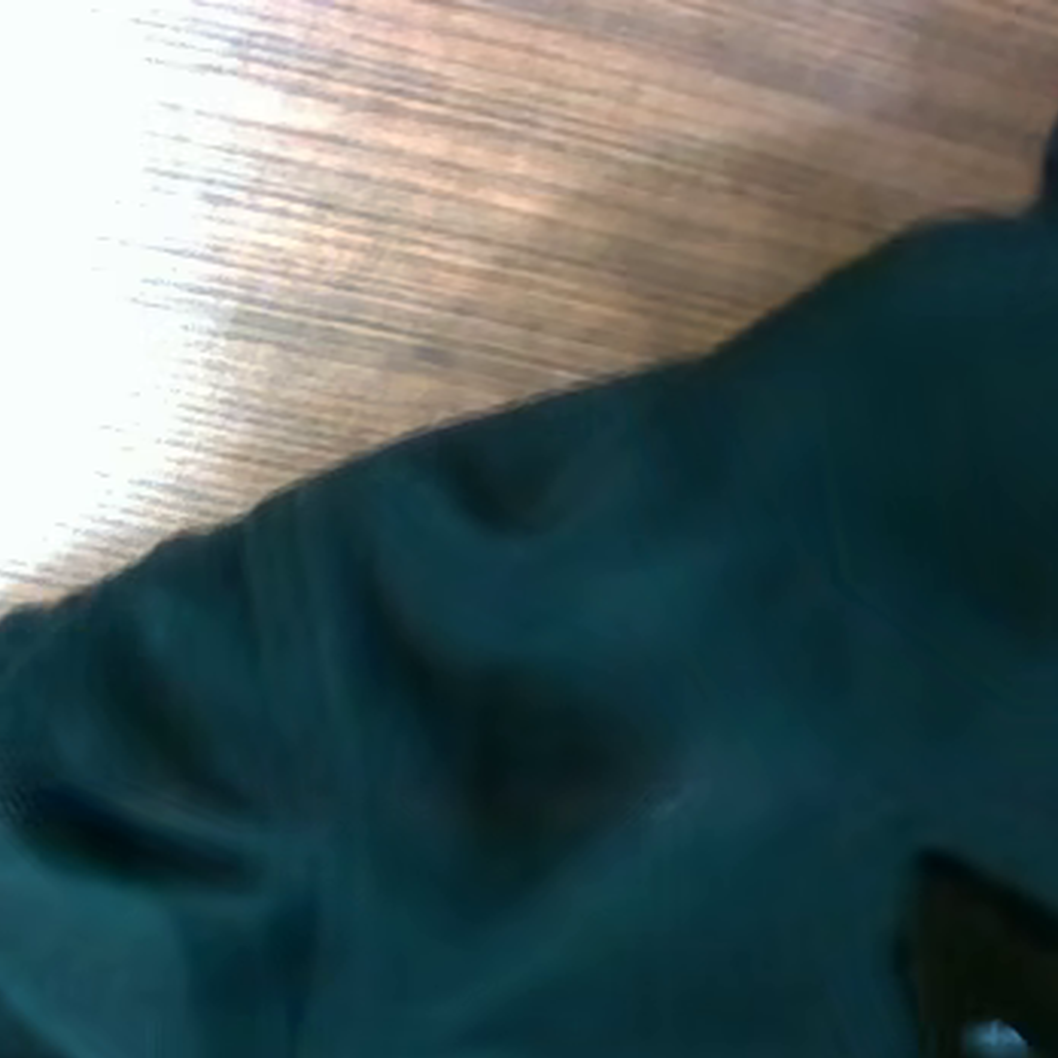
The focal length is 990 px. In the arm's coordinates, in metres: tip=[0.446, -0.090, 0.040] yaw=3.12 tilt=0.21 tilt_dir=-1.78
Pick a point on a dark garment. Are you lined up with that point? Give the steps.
Dark garment: pixel (436, 801)
Spot straight below the gripper: (415, 723)
Gap right in the image ≈ 0.003 m
Gap up in the image ≈ -0.012 m
Image right, in the arm's axes = (cos(yaw), sin(yaw)) = (cos(3.12), sin(3.12)) = (-1.000, 0.022)
Image up, in the arm's axes = (-sin(yaw), cos(yaw)) = (-0.022, -1.000)
Move = gap right × image right + gap up × image up = 0.003 × (-1.000, 0.022) + (-0.012) × (-0.022, -1.000) = (-0.003, 0.012) m
Target = tip + move = (0.446, -0.090) + (-0.003, 0.012) = (0.443, -0.078) m
Distance to move = √((-0.003)² + 0.012²) = 0.012 m
Lined up (within 0.02 m)? 0.012 < 0.02, so yes
